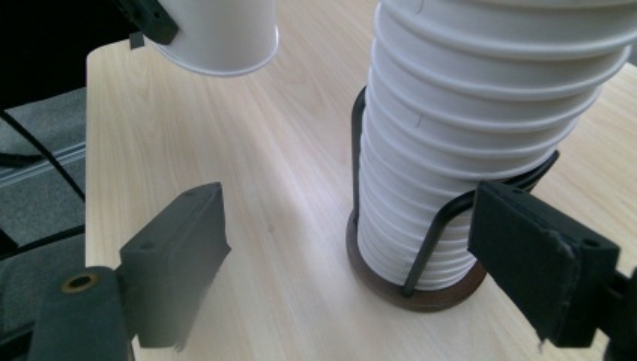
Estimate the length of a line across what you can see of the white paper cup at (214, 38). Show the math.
Actual size ≈ 6.1 cm
Edges: (175, 38), (277, 38)
Size in the image = 277 - 175 = 102 px
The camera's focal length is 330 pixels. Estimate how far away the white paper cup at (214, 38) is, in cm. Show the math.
Depth = focal length × actual size / size in the image = 330 × 6.1 / 102 = 19.7 cm
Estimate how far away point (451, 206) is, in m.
0.138
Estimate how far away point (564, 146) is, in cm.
30.7
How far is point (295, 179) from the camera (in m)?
0.306
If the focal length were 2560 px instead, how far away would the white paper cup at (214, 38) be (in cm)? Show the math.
Depth = focal length × actual size / size in the image = 2560 × 6.1 / 102 = 153.1 cm
